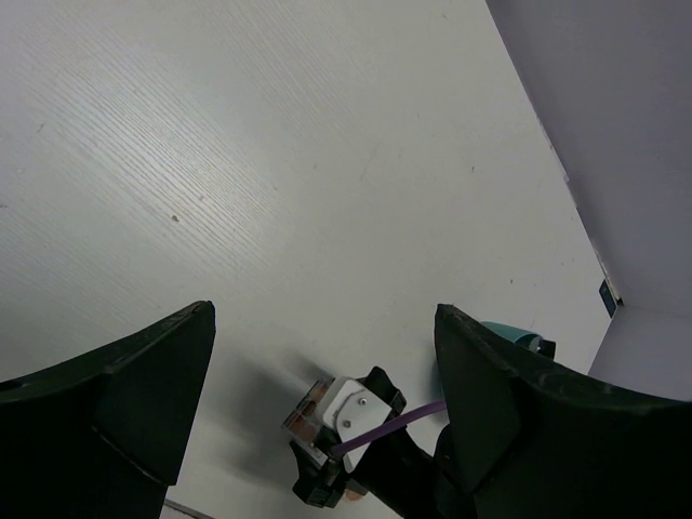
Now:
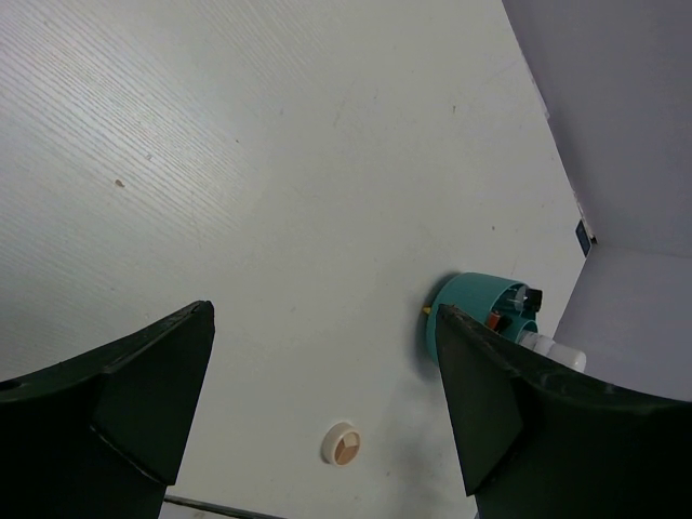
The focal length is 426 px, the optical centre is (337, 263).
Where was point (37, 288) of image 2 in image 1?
[99, 301]
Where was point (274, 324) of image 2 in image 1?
[295, 354]
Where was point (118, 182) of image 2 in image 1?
[174, 217]
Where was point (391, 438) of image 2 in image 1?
hidden
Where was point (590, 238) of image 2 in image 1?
[616, 299]
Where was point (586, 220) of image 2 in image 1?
[611, 280]
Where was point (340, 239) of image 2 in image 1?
[361, 280]
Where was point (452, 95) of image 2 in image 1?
[471, 157]
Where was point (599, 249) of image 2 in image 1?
[625, 310]
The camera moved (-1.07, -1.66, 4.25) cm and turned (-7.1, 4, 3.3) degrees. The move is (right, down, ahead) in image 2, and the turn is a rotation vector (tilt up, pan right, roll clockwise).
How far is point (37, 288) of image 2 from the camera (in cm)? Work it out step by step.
Match in image 1: (99, 301)
Lens distortion: small
With the camera's turn undone = (99, 301) rotated by (7.1, -4, -3.3) degrees = (61, 264)
Parallax in x = 61 - 37 = 24 px
Pixels from centre = 61 - 337 = -276 px
Depth = (focal length * move right - pixels from centre * move ahead) / parallax = (426 * (-1.07) - (-276) * 4.25) / 24 = (-455.82 - (-1173)) / 24 = 717.18 / 24 = 29.9 cm
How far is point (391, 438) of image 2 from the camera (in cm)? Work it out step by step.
Match in image 1: hidden, so can't triangulate
Estimated depth: about 58.6 cm
